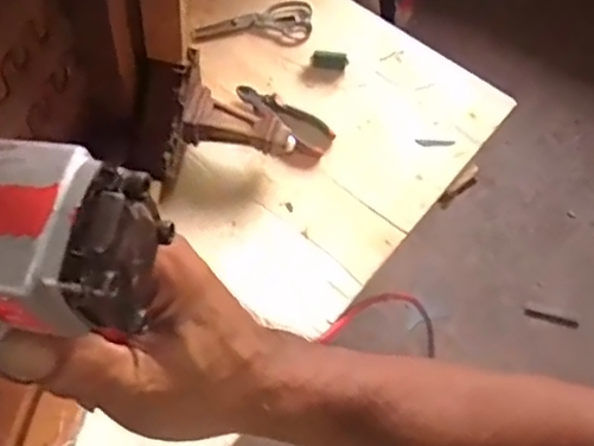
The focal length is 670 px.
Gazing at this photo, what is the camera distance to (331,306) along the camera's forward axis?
36.65 inches

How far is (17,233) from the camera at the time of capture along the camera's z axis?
0.599 feet

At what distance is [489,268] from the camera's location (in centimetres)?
149.6

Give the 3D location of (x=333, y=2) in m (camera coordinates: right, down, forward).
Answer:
(0.063, -0.375, 1.147)

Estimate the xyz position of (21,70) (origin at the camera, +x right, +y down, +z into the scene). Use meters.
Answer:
(-0.297, -0.165, 0.734)

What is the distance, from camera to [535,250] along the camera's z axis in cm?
151.0

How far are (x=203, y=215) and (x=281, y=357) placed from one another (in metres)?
0.707

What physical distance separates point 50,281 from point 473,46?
164.6 cm

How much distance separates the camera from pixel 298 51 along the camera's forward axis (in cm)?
112.5

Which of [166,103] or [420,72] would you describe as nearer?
[166,103]

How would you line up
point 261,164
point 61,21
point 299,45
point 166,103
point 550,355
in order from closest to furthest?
1. point 61,21
2. point 166,103
3. point 261,164
4. point 299,45
5. point 550,355

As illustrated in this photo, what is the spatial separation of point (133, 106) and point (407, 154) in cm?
41.9

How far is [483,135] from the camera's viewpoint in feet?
3.465

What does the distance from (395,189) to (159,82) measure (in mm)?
387

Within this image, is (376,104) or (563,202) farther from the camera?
(563,202)

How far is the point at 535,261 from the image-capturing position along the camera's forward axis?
1497mm

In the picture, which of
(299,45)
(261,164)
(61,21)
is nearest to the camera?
(61,21)

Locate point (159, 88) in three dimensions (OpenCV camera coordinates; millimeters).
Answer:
(-185, -181, 911)

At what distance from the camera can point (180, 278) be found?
0.269 m

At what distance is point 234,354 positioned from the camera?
0.281 m

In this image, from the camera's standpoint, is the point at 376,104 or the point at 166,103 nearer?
the point at 166,103

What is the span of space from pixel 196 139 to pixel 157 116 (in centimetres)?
7.0

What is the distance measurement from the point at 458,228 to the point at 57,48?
1010 millimetres
